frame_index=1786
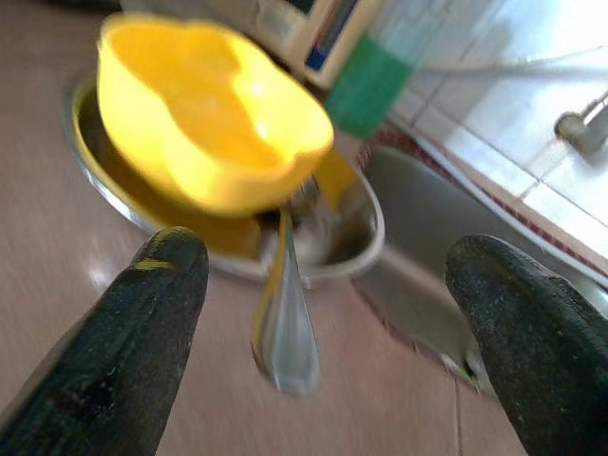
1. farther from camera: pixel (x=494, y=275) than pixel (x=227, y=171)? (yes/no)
no
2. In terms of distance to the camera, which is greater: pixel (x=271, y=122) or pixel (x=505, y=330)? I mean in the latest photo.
Looks like pixel (x=271, y=122).
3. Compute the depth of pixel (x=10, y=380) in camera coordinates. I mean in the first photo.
About 10.5 cm.
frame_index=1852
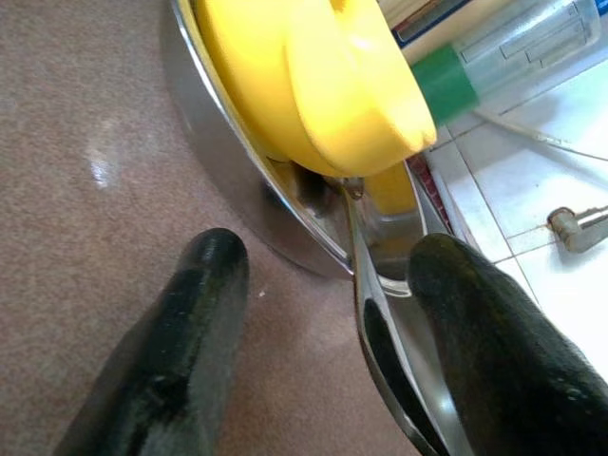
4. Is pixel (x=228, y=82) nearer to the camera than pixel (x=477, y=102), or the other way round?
Pixel (x=228, y=82) is closest.
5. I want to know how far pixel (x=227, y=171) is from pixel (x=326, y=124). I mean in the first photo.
Approximately 9.0 cm.
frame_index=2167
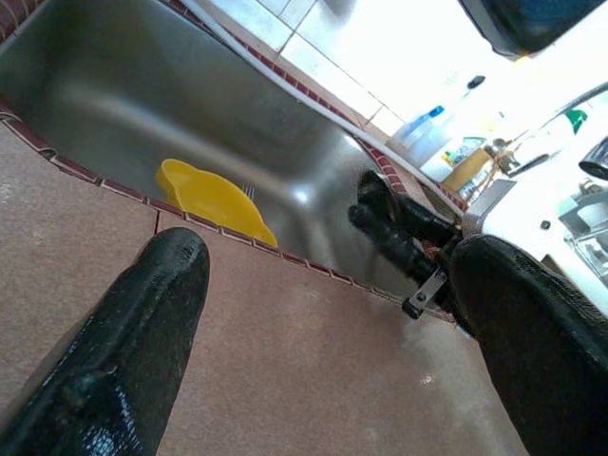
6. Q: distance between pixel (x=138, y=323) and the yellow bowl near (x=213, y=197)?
Around 35.4 cm, point to point.
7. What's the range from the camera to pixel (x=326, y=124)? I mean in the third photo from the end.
It's about 20.1 cm away.
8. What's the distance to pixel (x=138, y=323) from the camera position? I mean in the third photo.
Roughly 6.2 cm from the viewpoint.
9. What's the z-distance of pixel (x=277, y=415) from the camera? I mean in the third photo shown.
Somewhere near 14.6 cm.
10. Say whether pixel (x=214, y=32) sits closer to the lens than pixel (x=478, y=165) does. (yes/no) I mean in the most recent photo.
yes
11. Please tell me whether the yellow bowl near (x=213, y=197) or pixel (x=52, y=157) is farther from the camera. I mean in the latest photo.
The yellow bowl near (x=213, y=197) is further.
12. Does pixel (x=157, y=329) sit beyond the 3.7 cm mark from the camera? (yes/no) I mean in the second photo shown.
yes
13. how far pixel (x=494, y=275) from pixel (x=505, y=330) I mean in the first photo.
About 1.2 cm apart.
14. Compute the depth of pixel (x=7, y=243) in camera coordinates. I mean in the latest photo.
Estimated at 12.0 cm.
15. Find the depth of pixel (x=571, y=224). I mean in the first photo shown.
It's about 53.3 cm away.
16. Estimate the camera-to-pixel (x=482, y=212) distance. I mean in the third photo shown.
Estimated at 19.0 cm.
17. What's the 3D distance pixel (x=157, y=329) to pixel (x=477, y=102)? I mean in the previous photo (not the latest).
roughly 33.2 cm
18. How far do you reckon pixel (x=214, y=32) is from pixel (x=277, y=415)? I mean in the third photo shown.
approx 40.2 cm
